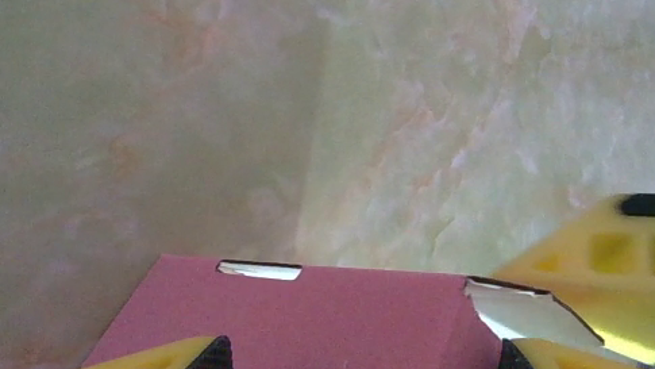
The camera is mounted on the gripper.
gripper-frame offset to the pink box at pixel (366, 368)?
0.1 cm right, 1.1 cm down, 0.1 cm forward
